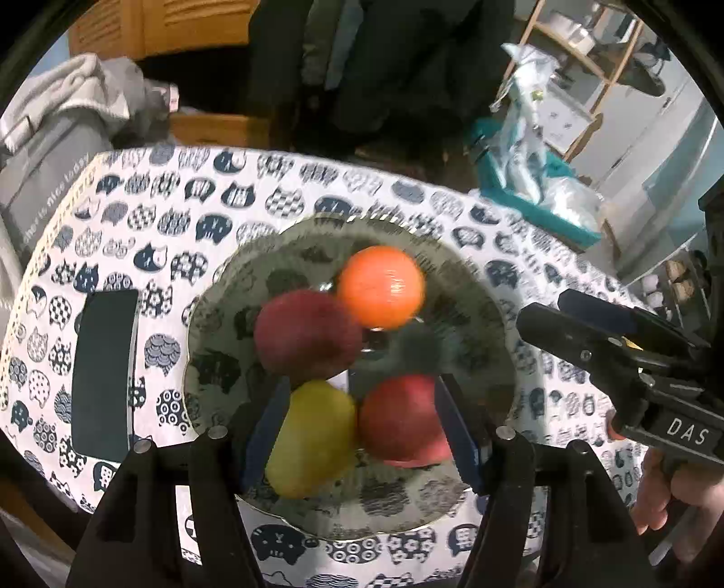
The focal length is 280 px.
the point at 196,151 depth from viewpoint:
25 cm
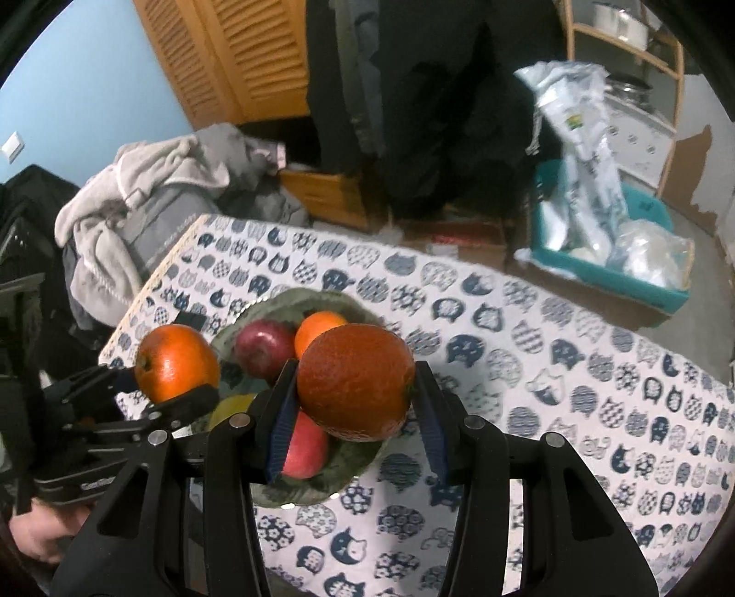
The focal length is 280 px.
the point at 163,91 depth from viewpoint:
69 cm
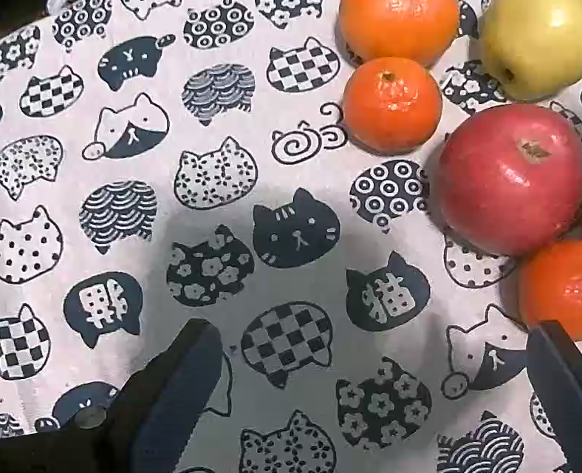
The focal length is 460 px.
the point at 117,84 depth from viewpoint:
23 cm
